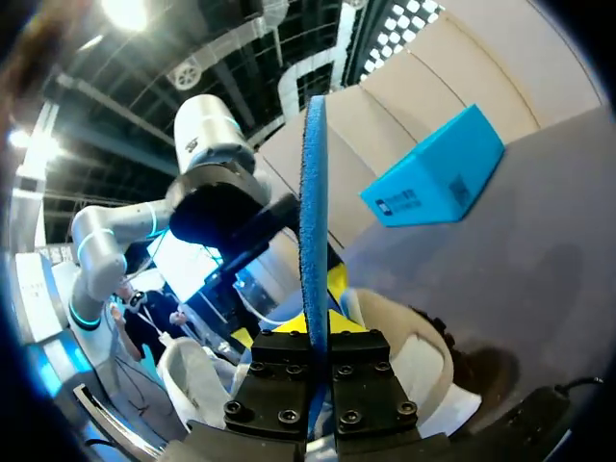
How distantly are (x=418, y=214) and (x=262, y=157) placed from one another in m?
1.801

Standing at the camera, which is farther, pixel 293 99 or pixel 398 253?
pixel 293 99

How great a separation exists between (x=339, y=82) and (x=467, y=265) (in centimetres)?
661.8

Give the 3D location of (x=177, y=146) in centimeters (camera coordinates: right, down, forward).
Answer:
(-19.5, -12.2, 20.4)

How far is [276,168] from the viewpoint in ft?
6.063

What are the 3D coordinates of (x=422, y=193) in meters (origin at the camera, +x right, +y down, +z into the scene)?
(0.191, -0.082, 0.347)

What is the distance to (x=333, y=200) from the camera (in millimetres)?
1832

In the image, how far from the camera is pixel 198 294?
1.557 metres

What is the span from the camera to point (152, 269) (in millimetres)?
2770

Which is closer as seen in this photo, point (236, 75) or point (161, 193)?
point (236, 75)

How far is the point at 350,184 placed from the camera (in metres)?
1.783

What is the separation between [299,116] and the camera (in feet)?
5.642

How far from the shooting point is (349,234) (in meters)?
1.872

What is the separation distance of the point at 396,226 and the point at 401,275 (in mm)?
279

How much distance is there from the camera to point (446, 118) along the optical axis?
1.641m

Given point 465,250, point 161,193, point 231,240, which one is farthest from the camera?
point 161,193

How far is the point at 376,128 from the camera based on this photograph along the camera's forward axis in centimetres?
180.0

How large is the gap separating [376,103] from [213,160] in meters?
2.309

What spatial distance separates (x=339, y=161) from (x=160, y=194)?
5401 mm

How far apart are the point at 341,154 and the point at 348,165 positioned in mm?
122

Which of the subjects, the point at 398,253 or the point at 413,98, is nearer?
the point at 398,253

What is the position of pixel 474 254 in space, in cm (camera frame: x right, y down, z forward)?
(19.6, 2.3, 20.5)

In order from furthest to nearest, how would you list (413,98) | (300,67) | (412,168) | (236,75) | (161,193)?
1. (161,193)
2. (300,67)
3. (236,75)
4. (413,98)
5. (412,168)
